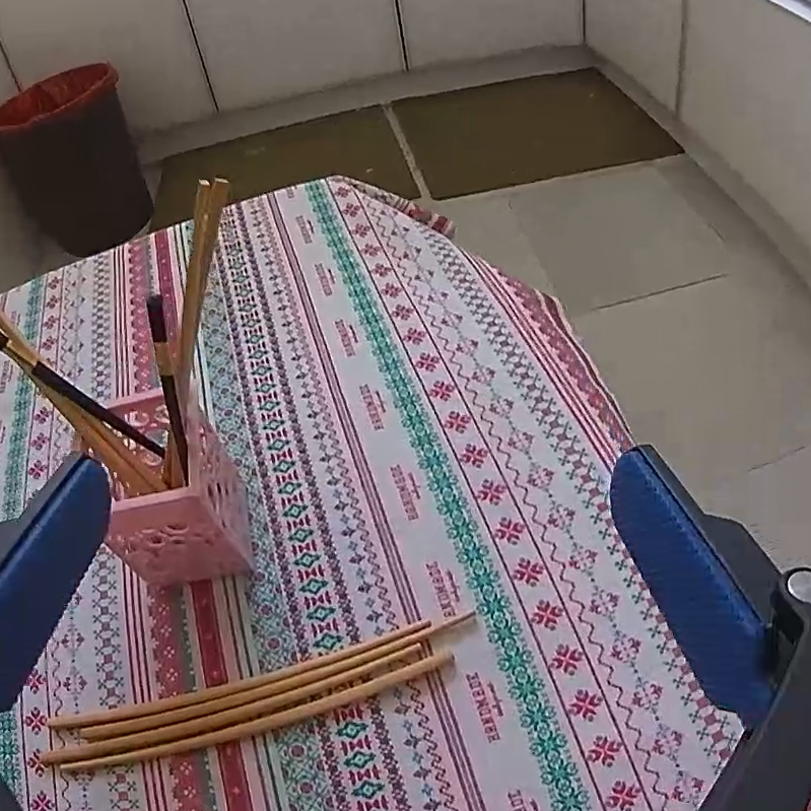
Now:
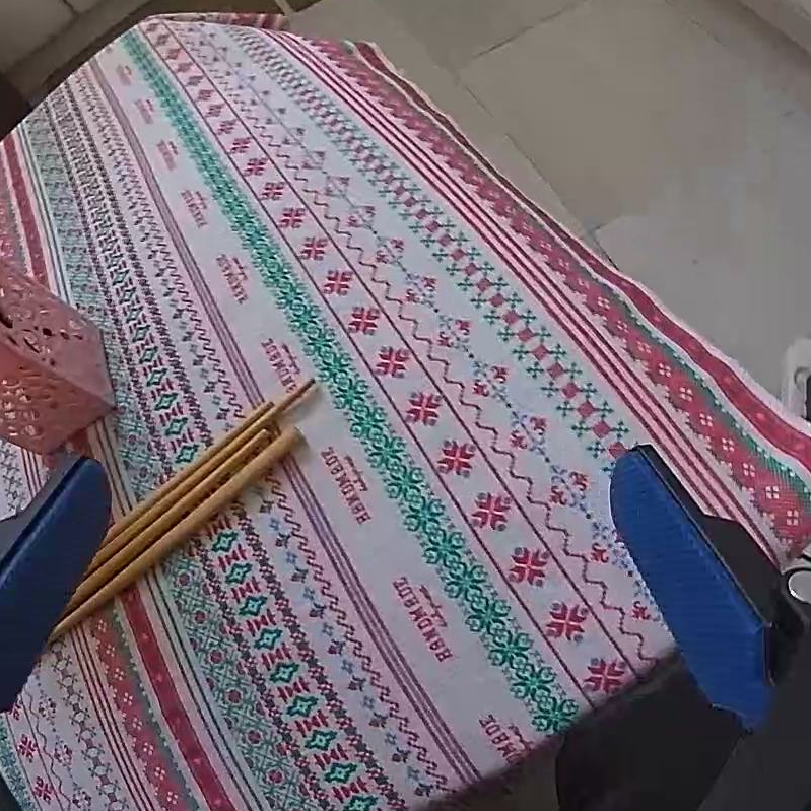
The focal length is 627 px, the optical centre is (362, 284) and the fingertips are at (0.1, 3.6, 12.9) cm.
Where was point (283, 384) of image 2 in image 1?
[441, 608]
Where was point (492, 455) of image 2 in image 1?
[615, 707]
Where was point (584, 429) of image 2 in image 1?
[690, 700]
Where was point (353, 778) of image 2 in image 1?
out of view
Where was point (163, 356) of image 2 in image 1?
[318, 542]
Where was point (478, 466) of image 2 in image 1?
[602, 714]
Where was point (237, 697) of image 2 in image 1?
out of view
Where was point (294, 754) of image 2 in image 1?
out of view
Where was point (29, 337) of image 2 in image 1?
[211, 493]
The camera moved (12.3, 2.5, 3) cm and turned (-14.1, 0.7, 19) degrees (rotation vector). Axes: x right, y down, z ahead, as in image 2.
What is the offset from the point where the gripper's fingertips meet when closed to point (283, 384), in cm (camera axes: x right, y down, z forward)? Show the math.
Same point in image 1: (441, 608)
Lens distortion: too large to triangulate
Depth by eye ≈ 31.4 cm
Right of the camera = (x − centre x) × depth ÷ focal length = (283 − 362) × 31.4 ÷ 627 = -4.0 cm
Down from the camera = (y − centre y) × depth ÷ focal length = (384 − 284) × 31.4 ÷ 627 = 5.0 cm
Offset = (right, down, depth) − fingertips = (-4.0, 5.0, 31.4) − (0.1, 3.6, 12.9) = (-4.1, 1.4, 18.5) cm
Would the fingertips close on that exact spot? no
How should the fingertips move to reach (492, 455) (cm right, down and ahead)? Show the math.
Same point in image 1: (615, 707)
Lens distortion: too large to triangulate
Depth by eye ≈ 25.7 cm
Right of the camera ≈ 5.6 cm
Down from the camera ≈ 7.3 cm
Offset = (right, down, depth) − fingertips = (5.6, 7.3, 25.7) − (0.1, 3.6, 12.9) = (5.5, 3.7, 12.8) cm
Would the fingertips close on that exact spot? no
